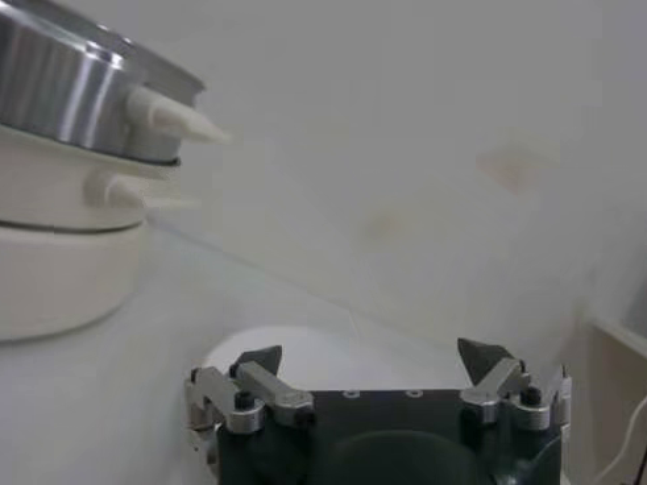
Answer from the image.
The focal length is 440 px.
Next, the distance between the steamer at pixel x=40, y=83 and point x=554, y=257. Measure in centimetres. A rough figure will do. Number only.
70
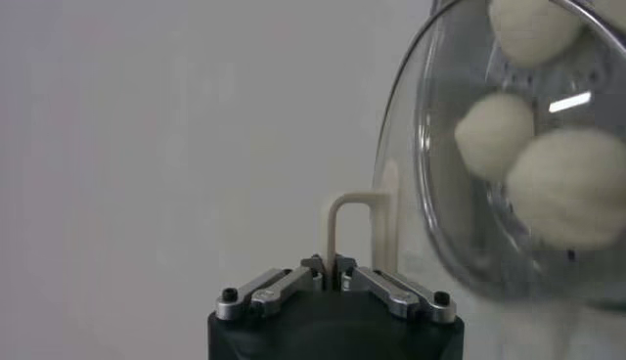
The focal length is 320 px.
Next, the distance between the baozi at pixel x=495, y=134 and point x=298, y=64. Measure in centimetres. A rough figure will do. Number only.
34
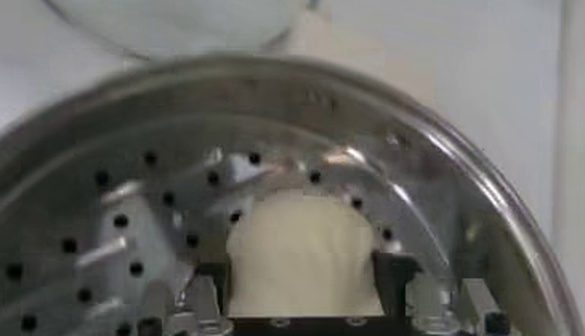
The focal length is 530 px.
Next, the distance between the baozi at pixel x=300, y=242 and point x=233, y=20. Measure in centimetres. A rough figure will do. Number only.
27
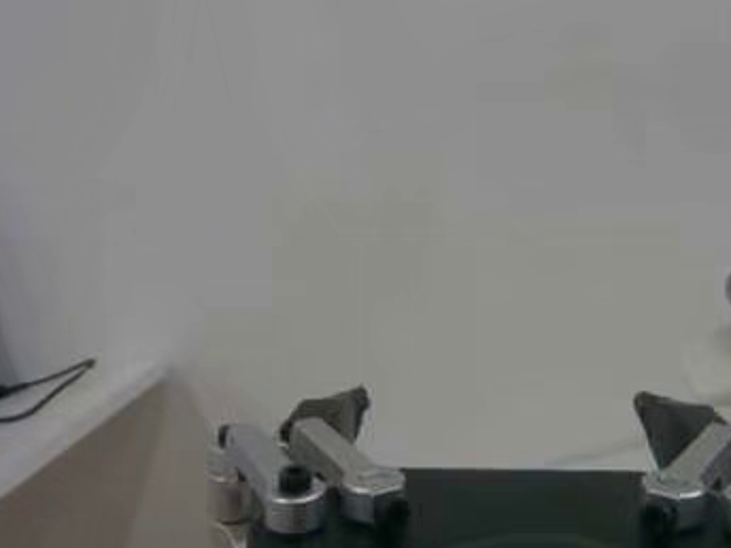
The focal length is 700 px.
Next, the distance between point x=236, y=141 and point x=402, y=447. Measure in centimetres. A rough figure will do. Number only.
34
